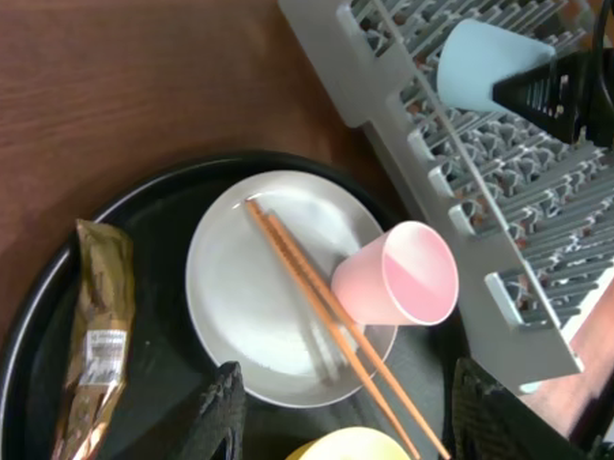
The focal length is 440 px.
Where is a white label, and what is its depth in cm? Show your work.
Location: (104, 340)
Edges: (100, 384), (106, 329)
Apparent size = √((106 − 100)² + (384 − 329)²) = 55 px
Actual size ≈ 3.0 cm
Depth = focal length × actual size ÷ apparent size = 440 × 3.0 ÷ 55 = 24.0 cm
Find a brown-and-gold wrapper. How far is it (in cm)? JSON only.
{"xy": [104, 305], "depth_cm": 25.8}
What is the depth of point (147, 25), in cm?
37.3
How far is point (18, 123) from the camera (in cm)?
29.5
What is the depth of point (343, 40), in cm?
42.6
